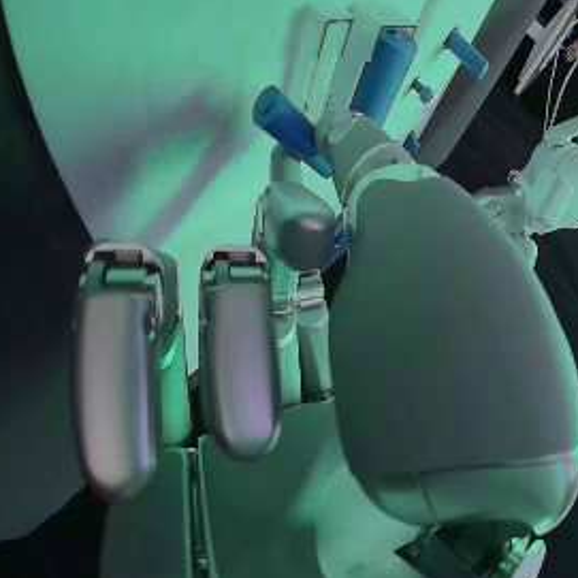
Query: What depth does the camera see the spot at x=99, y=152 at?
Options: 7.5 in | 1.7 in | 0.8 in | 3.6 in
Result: 3.6 in
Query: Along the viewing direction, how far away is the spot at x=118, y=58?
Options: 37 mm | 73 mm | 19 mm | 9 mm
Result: 73 mm
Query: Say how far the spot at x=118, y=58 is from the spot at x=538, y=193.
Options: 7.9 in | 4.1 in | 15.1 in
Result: 15.1 in
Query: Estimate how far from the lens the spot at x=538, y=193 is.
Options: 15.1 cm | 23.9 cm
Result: 23.9 cm
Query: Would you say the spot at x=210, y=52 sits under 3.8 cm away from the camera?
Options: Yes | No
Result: No
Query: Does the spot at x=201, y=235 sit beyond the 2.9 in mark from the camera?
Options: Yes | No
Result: Yes
